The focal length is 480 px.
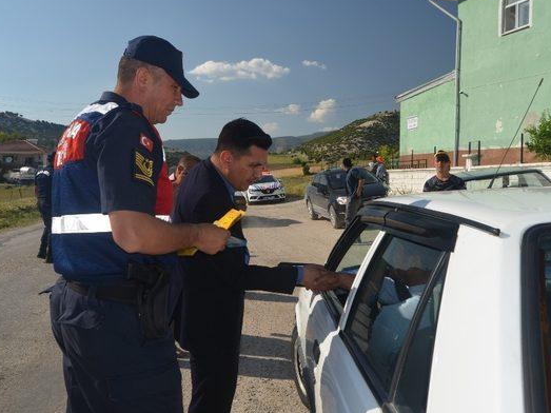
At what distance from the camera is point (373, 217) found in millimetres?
2209

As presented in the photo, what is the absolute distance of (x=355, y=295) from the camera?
7.00 feet

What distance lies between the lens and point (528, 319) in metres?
1.07

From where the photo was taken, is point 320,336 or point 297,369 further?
point 297,369

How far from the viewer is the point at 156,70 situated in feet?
6.57

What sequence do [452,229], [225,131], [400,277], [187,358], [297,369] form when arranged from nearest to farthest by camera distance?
1. [452,229]
2. [400,277]
3. [225,131]
4. [297,369]
5. [187,358]

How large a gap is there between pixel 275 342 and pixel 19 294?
449 cm

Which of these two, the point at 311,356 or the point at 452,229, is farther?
the point at 311,356

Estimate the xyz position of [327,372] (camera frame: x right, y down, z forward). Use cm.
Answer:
(22, 72, 204)

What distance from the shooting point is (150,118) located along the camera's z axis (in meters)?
2.05

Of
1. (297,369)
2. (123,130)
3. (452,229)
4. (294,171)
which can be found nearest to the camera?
(452,229)

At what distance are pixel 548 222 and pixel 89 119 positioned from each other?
5.35 ft

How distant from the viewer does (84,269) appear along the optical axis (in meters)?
1.83

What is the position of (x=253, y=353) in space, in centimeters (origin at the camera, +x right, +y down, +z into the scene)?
(-21, 138, 447)

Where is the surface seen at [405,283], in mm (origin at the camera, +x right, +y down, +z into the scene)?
(571, 341, 2074)

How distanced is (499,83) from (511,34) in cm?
165

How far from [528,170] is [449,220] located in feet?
18.3

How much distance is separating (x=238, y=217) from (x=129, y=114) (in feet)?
2.06

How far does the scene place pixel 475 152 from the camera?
1783 centimetres

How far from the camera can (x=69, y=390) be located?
1985 mm

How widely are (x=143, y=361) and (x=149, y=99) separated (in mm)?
1061

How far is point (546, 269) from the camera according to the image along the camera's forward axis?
4.00ft

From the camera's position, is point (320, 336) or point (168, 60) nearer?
point (168, 60)
